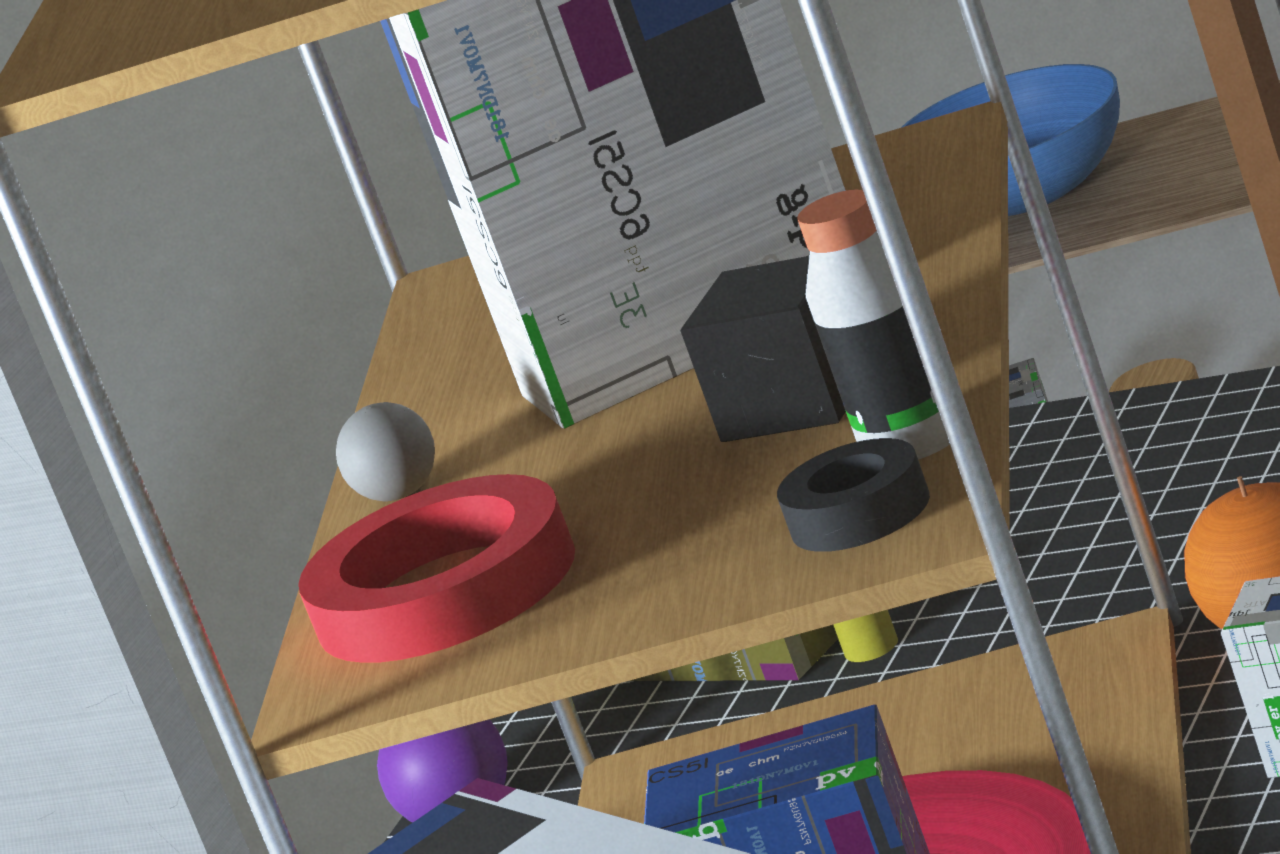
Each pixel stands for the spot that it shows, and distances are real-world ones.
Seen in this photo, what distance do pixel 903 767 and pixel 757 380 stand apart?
0.387m

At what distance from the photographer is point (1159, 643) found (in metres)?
2.291

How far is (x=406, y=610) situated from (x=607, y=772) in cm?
53.4

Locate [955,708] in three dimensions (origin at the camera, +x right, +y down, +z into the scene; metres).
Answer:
(0.156, 0.139, 2.302)

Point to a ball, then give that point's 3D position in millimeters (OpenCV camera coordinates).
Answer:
(385, 451), at (-109, 10, 1992)

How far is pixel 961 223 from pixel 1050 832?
0.282 meters

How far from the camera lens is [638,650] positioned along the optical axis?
1.792 meters

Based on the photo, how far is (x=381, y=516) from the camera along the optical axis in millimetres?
1940

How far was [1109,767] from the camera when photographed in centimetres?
219.2

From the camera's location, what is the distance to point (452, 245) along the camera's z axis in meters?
5.236

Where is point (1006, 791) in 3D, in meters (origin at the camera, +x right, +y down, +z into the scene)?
(0.171, 0.170, 2.169)

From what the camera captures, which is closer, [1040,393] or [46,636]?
[46,636]

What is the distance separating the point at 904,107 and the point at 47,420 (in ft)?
6.065

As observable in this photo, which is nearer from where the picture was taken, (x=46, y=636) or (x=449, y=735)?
(x=449, y=735)

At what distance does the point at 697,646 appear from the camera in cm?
178.9

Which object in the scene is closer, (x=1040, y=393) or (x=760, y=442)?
(x=760, y=442)

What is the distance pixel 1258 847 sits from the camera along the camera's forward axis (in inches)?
82.66

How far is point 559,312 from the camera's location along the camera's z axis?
2012 millimetres
